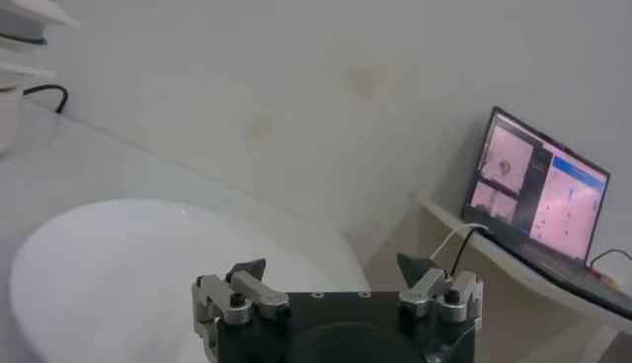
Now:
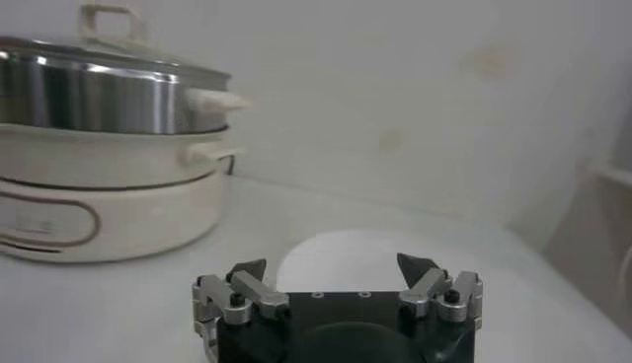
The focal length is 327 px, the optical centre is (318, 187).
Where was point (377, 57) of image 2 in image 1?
[263, 40]
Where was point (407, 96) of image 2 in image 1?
[282, 88]
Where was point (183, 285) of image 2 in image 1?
out of view
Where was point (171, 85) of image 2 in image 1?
out of view
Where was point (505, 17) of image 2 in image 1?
[383, 47]
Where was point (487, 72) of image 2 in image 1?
[358, 90]
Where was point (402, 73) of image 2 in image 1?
[283, 64]
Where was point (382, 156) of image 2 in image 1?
[244, 140]
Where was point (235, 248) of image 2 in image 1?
[9, 191]
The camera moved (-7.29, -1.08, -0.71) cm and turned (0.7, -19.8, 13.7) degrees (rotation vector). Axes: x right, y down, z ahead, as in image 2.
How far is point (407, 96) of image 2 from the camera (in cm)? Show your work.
Match in image 1: (282, 88)
Lens distortion: small
Corrected for the turn = (282, 88) rotated by (-0.7, 19.8, -13.7) degrees = (373, 89)
Shift in x = 373 - 407 = -34 px
Pixels from centre = 373 - 318 = 55 px
Depth = (focal length · move right - pixels from centre · move ahead) / shift = (327 · (-7.29) - 55 · (-0.71)) / (-34) = (-2383.83 - (-39.05)) / (-34) = -2344.78 / (-34) = 69.0 cm
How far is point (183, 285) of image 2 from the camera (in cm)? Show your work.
Match in image 1: out of view, so can't triangulate
Depth ≈ 35.3 cm
